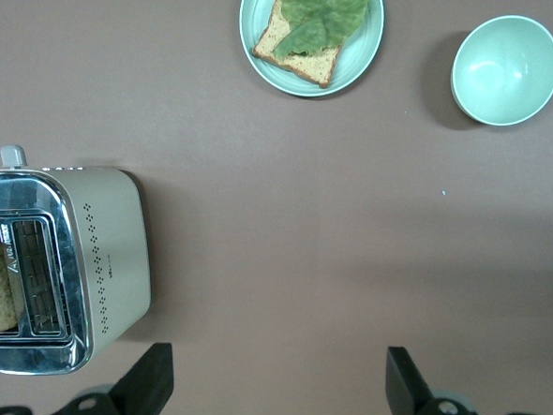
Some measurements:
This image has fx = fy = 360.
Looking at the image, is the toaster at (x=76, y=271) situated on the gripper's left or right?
Left.
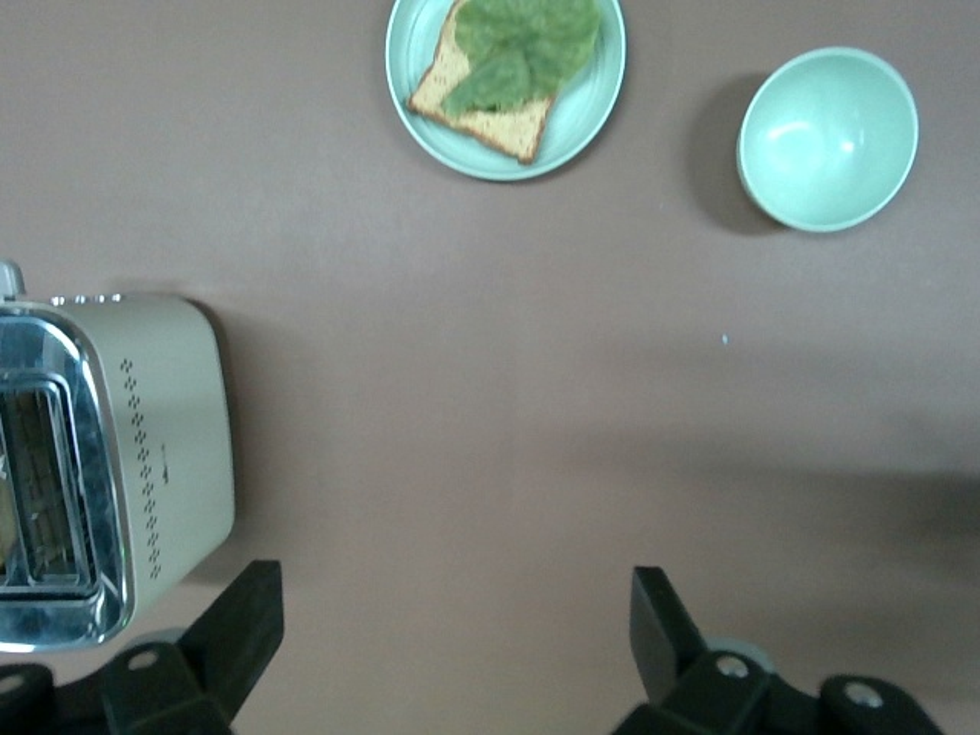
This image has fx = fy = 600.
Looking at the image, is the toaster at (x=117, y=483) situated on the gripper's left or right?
Left.
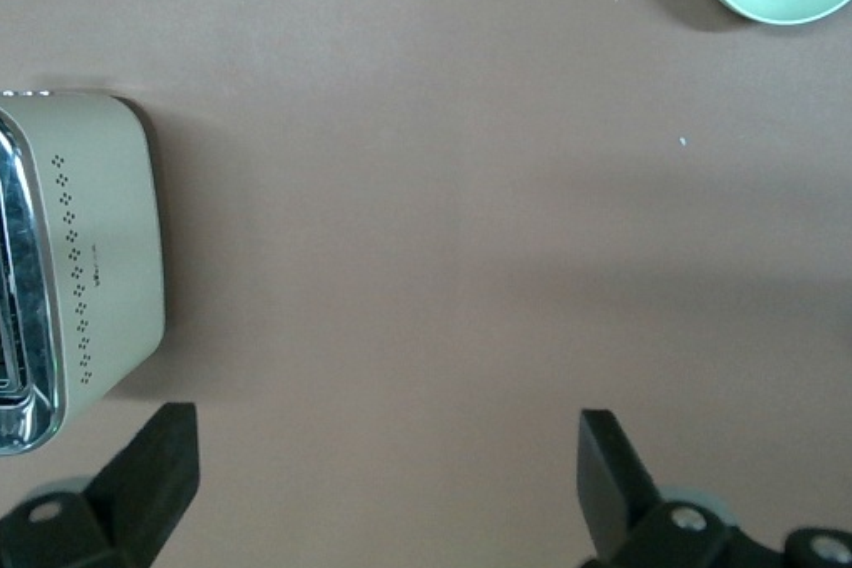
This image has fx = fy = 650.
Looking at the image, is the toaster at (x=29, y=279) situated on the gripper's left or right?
Left.
